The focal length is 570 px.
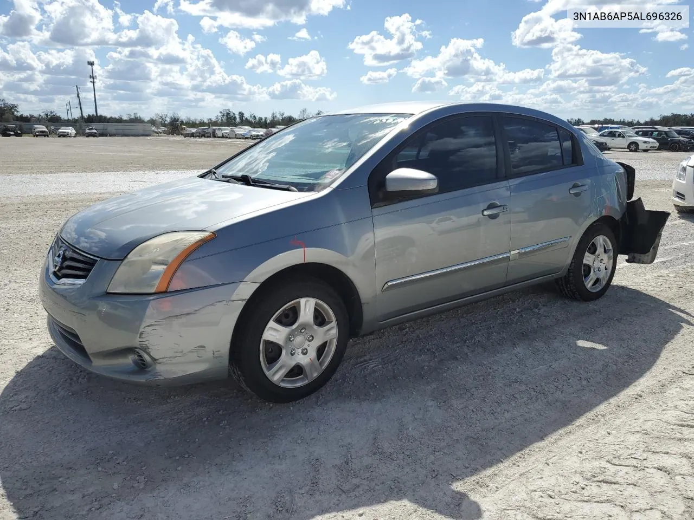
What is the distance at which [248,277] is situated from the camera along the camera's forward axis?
2.98 m

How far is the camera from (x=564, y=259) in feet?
15.7

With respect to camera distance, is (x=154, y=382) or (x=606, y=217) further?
(x=606, y=217)

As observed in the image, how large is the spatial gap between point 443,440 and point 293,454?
78 centimetres

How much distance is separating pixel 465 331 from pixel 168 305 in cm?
246

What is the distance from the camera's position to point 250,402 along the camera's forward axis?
3.37m

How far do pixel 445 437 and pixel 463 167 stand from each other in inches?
74.5

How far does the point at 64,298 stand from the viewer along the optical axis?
3.06 meters

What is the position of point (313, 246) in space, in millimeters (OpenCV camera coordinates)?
(-186, -77, 3193)

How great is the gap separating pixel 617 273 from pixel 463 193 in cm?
308

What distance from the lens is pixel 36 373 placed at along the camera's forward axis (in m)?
3.61

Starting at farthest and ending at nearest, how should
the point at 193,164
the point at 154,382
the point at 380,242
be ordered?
the point at 193,164, the point at 380,242, the point at 154,382

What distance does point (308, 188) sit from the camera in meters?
3.48

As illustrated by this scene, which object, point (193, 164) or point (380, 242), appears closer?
point (380, 242)

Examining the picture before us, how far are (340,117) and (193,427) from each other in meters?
2.52

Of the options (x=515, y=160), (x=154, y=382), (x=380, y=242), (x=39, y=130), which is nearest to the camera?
(x=154, y=382)

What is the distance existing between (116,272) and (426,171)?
2023mm

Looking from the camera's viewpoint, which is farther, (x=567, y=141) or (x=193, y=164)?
(x=193, y=164)

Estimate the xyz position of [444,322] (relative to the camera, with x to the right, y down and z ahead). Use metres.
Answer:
(0.79, 0.51, 4.64)

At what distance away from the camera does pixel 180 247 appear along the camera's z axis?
293 cm

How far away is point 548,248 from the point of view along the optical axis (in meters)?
4.57

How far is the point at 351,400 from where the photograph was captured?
11.2 ft

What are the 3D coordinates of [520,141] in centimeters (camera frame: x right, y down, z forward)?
(134, -92, 443)
